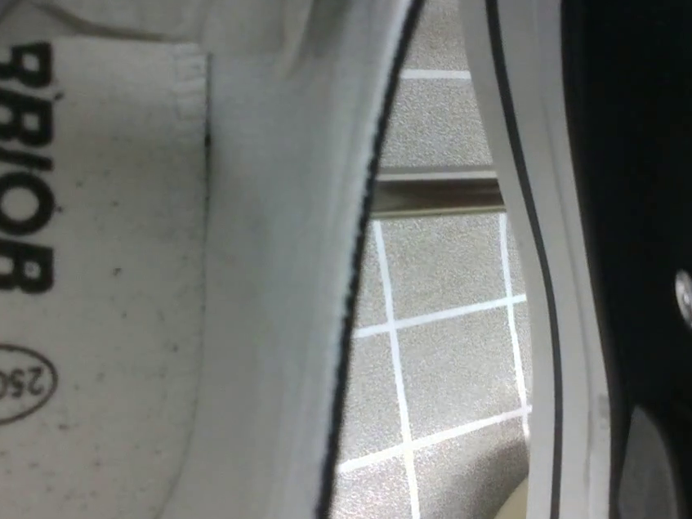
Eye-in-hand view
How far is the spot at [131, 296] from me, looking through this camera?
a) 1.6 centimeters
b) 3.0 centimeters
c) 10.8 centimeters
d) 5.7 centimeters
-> c) 10.8 centimeters
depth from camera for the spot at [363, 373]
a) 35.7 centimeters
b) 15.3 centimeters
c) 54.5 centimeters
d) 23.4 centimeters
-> d) 23.4 centimeters
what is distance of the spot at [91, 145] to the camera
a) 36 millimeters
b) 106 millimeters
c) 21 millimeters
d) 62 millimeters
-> b) 106 millimeters
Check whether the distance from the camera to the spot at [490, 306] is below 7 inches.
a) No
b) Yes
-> a) No
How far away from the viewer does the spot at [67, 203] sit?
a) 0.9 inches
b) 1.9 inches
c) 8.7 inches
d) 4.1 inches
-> d) 4.1 inches
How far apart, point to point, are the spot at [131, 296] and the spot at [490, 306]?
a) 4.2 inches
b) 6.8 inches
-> b) 6.8 inches
